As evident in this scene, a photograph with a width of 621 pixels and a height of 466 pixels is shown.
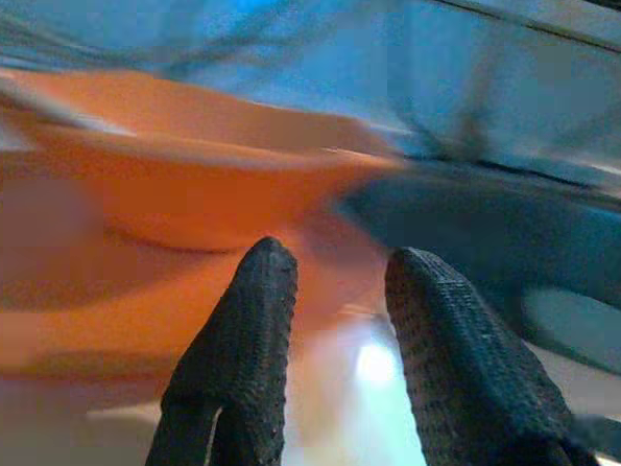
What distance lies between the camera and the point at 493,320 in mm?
69

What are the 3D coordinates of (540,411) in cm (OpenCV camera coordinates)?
(3.1, 2.4, 5.6)

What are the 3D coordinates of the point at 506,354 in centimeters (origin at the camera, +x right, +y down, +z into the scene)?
(2.9, 1.8, 6.3)

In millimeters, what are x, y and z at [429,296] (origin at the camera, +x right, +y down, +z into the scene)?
(22, 12, 76)

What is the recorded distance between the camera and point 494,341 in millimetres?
65

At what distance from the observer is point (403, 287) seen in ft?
0.292

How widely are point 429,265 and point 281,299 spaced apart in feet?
0.100

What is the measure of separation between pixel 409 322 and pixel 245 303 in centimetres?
3.2

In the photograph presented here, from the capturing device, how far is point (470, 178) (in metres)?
0.546

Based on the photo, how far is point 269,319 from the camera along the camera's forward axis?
0.070 m

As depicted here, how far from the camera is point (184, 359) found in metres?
0.066

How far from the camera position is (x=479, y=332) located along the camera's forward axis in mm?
66

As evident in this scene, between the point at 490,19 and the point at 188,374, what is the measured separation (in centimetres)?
59.5

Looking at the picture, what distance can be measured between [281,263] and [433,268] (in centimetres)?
3.2

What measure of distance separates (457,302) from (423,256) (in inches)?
0.74

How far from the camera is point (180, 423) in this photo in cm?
5.8

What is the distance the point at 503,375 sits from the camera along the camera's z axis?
60mm

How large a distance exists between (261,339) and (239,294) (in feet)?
0.038
